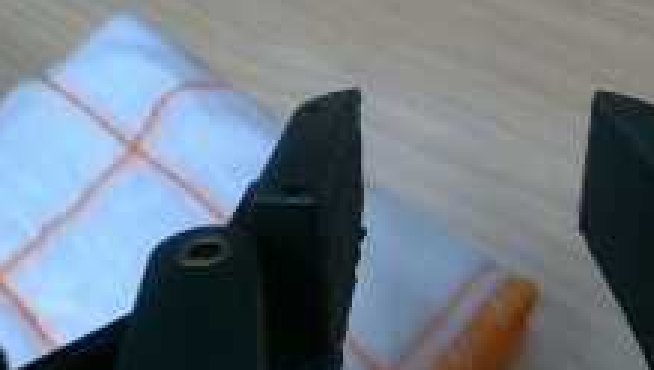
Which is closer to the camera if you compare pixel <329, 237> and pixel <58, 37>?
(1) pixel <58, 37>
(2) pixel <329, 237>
(2)
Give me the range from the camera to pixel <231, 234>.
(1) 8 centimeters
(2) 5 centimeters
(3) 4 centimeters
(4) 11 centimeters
(1)
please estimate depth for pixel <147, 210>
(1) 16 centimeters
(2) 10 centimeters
(1)
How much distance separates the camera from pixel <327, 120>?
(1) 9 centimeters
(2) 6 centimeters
(1)
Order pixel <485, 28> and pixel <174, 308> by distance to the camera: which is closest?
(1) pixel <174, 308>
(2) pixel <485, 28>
(1)
